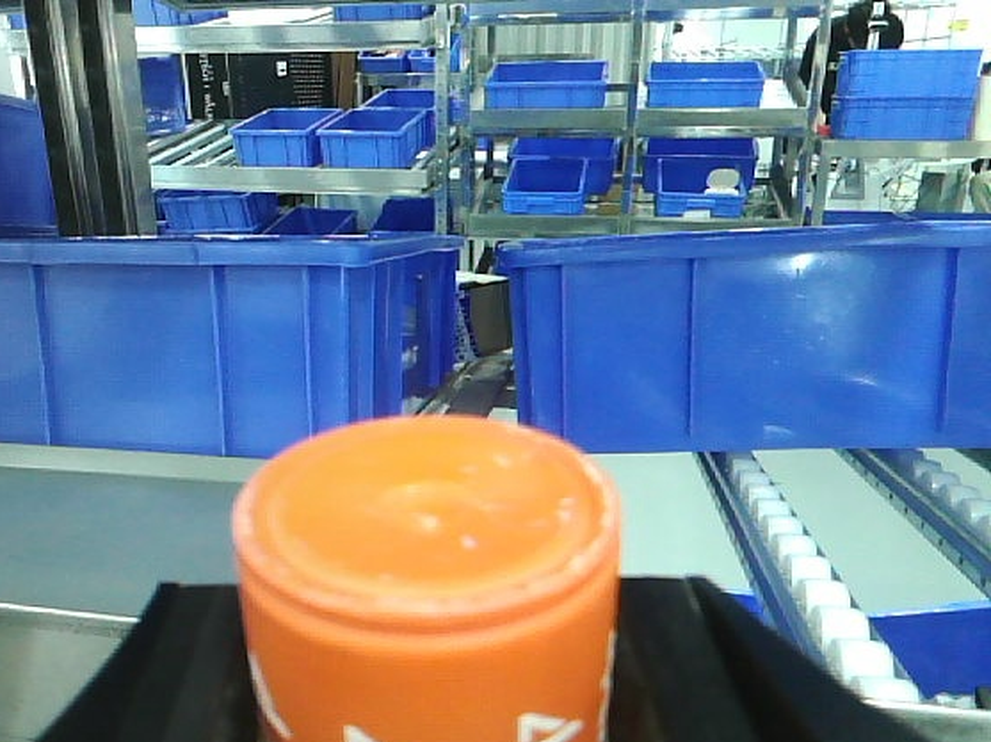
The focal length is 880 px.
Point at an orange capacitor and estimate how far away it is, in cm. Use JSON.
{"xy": [427, 536], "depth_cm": 9.1}
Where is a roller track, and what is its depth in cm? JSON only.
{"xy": [812, 570], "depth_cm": 50.3}
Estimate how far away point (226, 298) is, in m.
0.61
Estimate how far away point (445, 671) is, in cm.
8.1
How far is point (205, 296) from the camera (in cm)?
61.2
